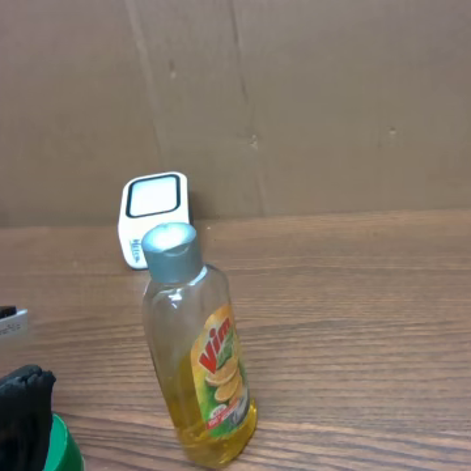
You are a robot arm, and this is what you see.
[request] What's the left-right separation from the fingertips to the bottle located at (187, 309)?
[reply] 2.0 inches to the left
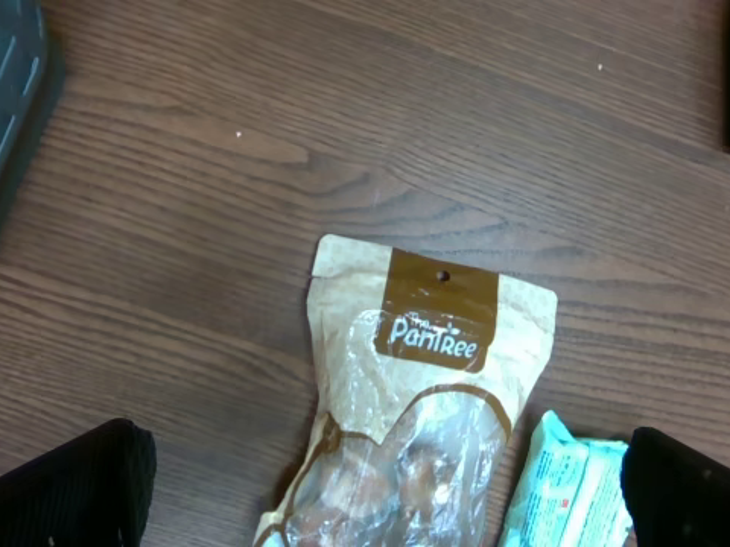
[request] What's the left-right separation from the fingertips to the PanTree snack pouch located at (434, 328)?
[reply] 1.2 inches to the right
